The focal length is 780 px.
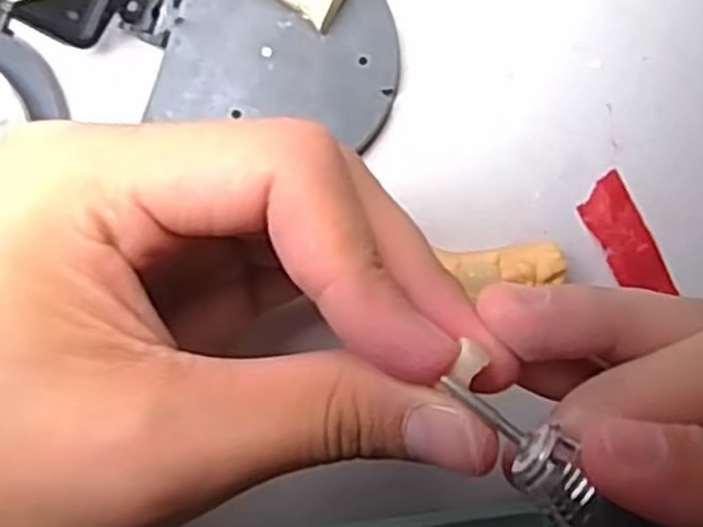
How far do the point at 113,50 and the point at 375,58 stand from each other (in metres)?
0.074

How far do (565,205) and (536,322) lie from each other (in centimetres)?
8.7

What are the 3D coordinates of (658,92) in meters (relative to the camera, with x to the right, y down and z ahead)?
(0.089, -0.050, 0.213)

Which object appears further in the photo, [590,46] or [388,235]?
[590,46]

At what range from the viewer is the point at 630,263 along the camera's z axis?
0.698ft

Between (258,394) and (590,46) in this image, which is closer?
(258,394)

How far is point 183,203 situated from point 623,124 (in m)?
0.134

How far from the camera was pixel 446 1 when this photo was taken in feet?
0.735

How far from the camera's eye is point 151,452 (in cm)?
13.9

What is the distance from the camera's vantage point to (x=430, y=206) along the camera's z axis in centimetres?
22.5

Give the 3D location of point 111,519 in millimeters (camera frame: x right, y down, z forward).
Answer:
(-37, 41, 138)

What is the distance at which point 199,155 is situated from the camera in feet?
0.450

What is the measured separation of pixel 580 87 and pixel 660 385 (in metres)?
0.109

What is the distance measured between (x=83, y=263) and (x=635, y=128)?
15.0 centimetres

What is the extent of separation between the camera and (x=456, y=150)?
22.5 cm

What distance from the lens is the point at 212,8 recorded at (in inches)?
8.66

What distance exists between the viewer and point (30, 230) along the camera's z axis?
139 mm

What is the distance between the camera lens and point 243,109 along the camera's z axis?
220 millimetres

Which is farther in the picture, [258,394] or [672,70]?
[672,70]

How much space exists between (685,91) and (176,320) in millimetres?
149

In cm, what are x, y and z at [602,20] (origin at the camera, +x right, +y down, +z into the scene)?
(7.3, -7.1, 21.5)
